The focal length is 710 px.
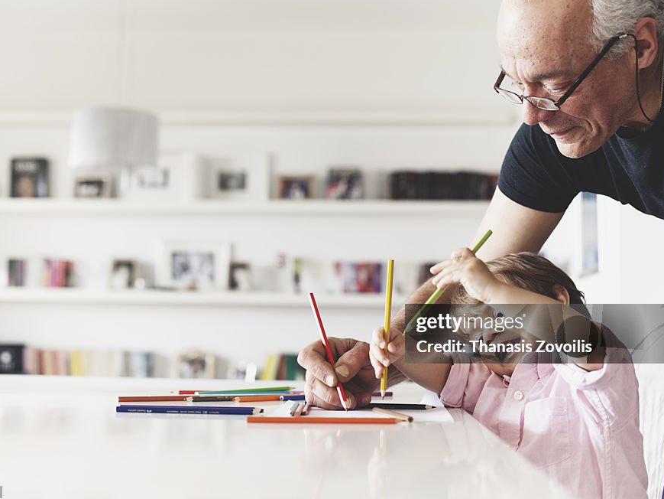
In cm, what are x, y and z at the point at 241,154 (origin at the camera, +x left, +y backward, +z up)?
(49, -389, 51)

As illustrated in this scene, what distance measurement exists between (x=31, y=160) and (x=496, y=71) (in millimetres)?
2597

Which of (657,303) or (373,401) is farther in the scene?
(657,303)

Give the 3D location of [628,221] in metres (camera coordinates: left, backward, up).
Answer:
(-0.89, -2.15, 0.08)

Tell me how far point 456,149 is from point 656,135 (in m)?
2.87

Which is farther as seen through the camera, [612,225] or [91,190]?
[91,190]

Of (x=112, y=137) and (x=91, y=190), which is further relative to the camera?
(x=91, y=190)

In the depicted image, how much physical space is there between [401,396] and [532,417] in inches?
10.8

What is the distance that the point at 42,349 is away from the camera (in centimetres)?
392

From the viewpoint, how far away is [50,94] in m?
4.08

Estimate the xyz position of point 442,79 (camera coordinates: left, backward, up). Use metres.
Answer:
(-0.61, -3.96, 0.94)

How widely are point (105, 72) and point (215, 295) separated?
148 centimetres

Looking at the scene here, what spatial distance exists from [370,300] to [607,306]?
1.72 metres

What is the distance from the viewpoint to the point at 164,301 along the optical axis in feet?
12.3

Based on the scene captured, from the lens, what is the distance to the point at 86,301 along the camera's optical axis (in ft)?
12.6

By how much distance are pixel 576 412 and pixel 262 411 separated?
0.39 meters

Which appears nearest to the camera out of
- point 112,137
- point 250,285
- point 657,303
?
point 657,303

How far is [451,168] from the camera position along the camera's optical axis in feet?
12.7

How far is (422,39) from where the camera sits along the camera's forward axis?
4.00 m

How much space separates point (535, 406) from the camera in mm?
940

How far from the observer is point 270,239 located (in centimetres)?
389

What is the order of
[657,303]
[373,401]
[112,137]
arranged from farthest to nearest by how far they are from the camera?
[112,137]
[657,303]
[373,401]

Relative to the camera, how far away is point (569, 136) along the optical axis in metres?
1.02
